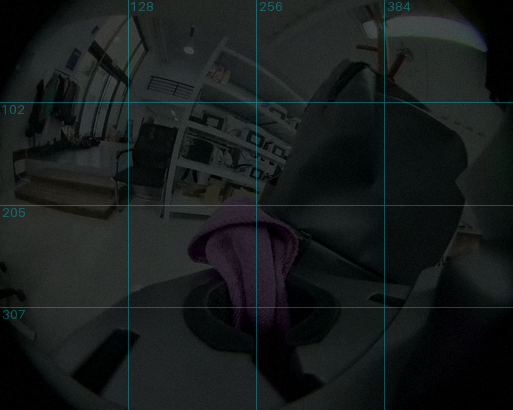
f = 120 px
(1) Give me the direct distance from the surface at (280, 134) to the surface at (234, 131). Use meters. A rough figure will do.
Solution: 0.8 metres.
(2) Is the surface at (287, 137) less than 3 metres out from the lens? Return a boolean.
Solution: True
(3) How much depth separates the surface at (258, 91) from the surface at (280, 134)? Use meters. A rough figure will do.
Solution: 0.4 metres.
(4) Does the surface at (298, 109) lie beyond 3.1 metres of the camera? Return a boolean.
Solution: False
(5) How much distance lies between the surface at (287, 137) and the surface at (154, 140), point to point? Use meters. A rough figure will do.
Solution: 1.9 metres.
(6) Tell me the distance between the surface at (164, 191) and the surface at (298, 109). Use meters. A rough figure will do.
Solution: 2.1 metres.
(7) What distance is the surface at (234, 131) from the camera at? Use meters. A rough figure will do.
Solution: 1.3 metres.
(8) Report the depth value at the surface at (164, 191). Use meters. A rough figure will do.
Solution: 1.1 metres.
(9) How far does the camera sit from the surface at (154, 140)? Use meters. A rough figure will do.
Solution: 1.1 metres.
